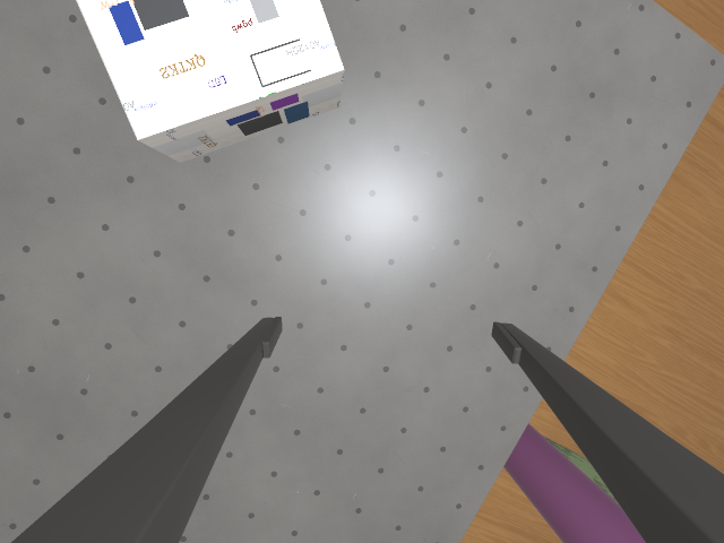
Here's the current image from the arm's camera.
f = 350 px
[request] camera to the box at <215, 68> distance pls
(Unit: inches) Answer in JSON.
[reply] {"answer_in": 6}
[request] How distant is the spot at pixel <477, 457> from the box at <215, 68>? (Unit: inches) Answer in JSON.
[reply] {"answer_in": 10}
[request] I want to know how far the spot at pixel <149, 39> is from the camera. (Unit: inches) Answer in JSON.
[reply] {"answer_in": 6}
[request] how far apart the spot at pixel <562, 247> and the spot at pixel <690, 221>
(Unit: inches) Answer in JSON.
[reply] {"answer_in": 56}
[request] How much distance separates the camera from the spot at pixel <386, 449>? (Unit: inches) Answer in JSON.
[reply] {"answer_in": 9}
